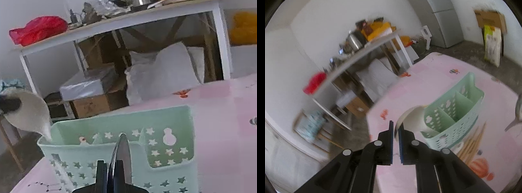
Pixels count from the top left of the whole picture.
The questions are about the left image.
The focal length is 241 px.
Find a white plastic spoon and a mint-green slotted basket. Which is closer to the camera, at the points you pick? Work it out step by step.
White plastic spoon: pixel (33, 116), depth ≈ 27.7 cm
Mint-green slotted basket: pixel (169, 178), depth ≈ 22.5 cm
Compare the depths: 22.5 < 27.7
Closer to the camera: mint-green slotted basket
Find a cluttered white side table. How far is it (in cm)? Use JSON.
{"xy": [126, 21], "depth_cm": 92.9}
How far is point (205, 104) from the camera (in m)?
0.514
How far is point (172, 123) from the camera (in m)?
0.252
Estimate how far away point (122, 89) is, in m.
1.442
